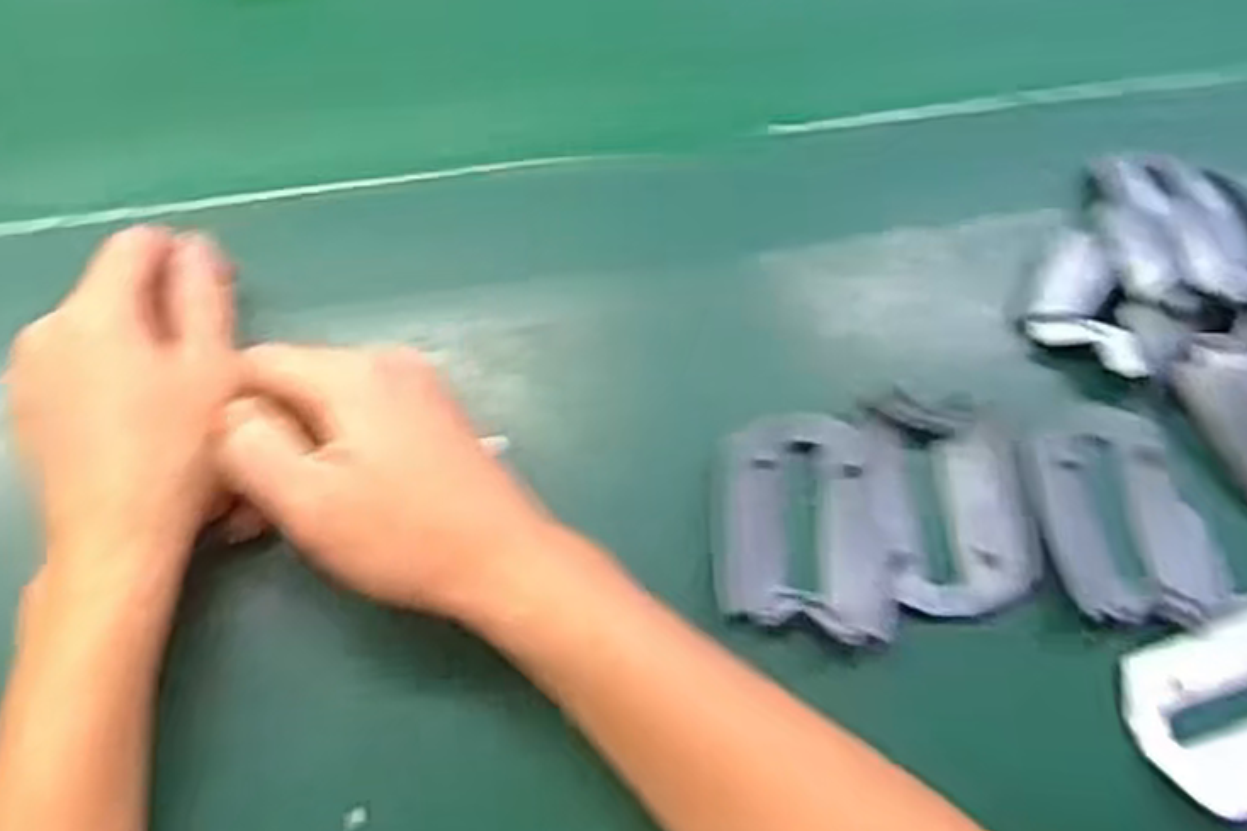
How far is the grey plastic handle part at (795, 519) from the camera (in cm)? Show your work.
Edge pixels: (838, 417), (839, 647)
Actual size ≈ 8.4 cm
Apparent size = √((839 − 838)² + (647 − 417)²) = 230 px
Focal length ≈ 1320 px
Distance = focal length × actual size ÷ apparent size = 1320 × 8.4 ÷ 230 = 48.2 cm
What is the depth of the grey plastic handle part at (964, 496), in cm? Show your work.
Edge pixels: (941, 409), (968, 623)
Actual size ≈ 7.9 cm
Apparent size = √((968 − 941)² + (623 − 409)²) = 216 px
Distance = focal length × actual size ÷ apparent size = 1320 × 7.9 ÷ 216 = 48.3 cm
